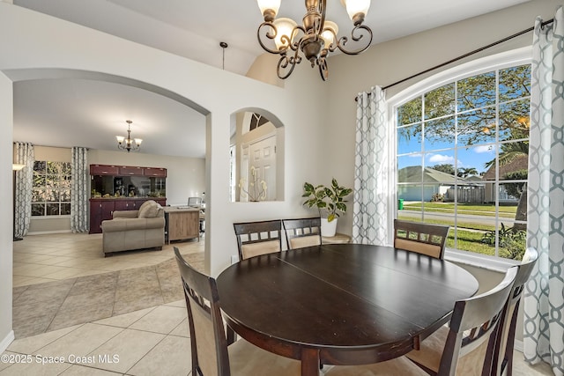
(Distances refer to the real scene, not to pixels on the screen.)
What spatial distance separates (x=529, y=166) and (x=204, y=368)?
97.4 inches

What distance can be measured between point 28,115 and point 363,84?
653 centimetres

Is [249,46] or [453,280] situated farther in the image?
[249,46]

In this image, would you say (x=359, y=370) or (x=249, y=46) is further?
(x=249, y=46)

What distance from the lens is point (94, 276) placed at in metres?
3.33

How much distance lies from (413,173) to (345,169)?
2.77 ft

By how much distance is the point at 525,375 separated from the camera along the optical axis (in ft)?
5.10

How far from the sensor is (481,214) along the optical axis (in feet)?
7.02

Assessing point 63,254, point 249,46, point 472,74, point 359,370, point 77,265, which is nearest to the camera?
point 359,370

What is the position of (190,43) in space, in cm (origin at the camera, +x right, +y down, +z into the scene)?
(-126, -199, 312)

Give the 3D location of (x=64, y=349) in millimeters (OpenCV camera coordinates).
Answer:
(-1723, 1279, 1794)

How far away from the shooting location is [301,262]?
1576mm

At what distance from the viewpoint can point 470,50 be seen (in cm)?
207

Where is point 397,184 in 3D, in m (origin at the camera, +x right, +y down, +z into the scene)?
(1.41, -0.04, 2.75)

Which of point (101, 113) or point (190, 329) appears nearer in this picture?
point (190, 329)

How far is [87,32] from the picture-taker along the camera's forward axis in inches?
74.7

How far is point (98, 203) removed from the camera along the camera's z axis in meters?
6.88

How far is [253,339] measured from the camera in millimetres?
837

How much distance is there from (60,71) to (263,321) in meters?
2.46

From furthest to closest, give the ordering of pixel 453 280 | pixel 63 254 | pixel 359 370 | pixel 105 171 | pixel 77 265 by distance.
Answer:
pixel 105 171, pixel 63 254, pixel 77 265, pixel 453 280, pixel 359 370

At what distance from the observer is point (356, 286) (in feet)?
3.90

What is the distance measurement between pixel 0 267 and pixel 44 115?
4.60 metres

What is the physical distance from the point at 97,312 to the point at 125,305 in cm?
24
